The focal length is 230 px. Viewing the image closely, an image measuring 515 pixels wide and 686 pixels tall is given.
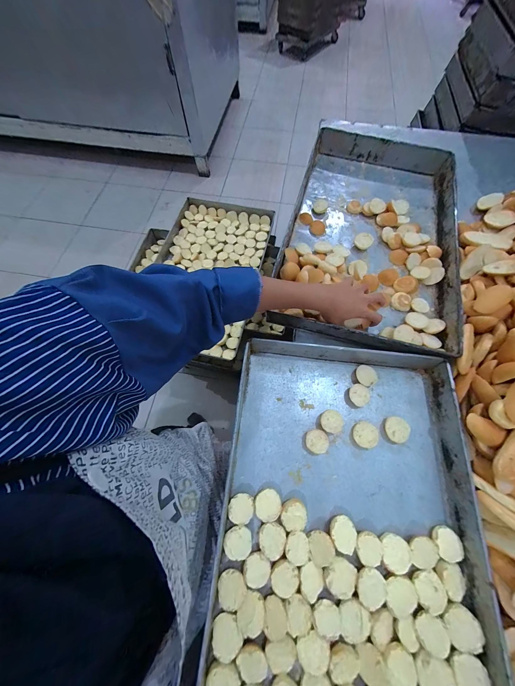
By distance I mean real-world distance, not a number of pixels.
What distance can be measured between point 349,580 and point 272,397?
277mm

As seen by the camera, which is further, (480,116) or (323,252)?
(480,116)

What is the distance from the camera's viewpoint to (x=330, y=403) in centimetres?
43.6

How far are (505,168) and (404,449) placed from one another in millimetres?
835

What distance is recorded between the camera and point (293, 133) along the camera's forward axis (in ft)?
5.607

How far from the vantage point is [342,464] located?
39.7cm

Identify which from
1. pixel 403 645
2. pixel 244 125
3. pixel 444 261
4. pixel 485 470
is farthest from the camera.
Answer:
pixel 244 125

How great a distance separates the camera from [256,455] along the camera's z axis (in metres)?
0.400

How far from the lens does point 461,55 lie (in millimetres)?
826

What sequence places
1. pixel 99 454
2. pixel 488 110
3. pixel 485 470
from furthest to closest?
pixel 488 110 > pixel 485 470 > pixel 99 454

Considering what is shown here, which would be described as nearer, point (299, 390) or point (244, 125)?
point (299, 390)

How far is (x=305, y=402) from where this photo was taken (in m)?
0.435

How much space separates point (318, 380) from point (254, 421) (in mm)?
146

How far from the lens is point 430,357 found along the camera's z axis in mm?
412

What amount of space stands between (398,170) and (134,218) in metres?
1.478

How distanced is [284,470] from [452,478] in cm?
26.8

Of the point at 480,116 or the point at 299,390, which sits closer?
the point at 299,390

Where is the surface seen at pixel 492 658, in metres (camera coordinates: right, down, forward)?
(0.288, 0.388, 0.283)

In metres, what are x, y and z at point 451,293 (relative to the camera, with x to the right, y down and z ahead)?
(0.396, -0.101, 0.469)

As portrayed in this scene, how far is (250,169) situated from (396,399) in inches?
65.74

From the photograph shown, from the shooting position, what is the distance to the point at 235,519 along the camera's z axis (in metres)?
0.351

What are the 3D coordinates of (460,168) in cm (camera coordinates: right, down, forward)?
(56.8, -48.8, 64.5)

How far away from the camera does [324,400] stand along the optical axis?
43.7 centimetres
